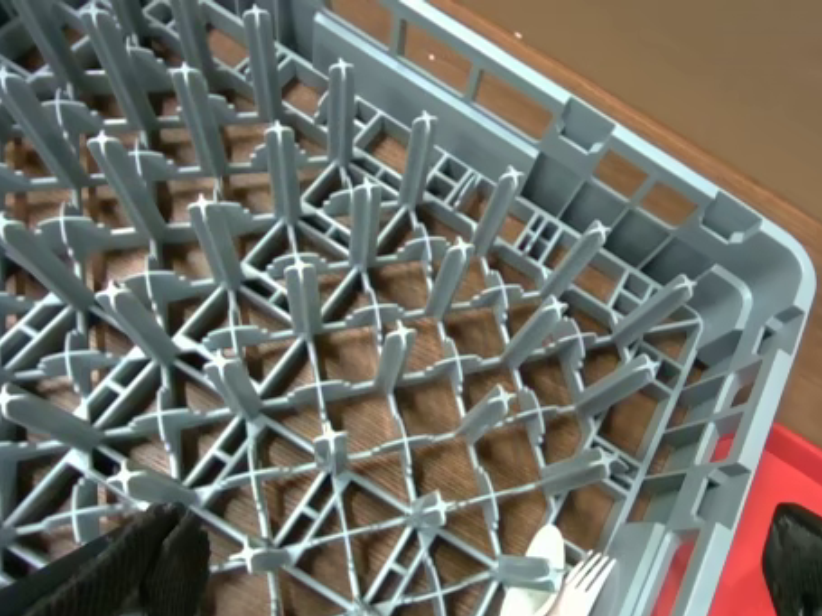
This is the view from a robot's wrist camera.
left/right + up/down from the tool axis to the white spoon located at (524, 609)
(in inches) Reply in plain English. -> Shift 0.8 inches right and 7.3 inches down.
Going 6.4 inches along the direction the fingers point: short of the rack located at (756, 271) still? True or false? -> true
Please say whether the rack located at (756, 271) lies to the right of the robot's hand. True or false? -> true
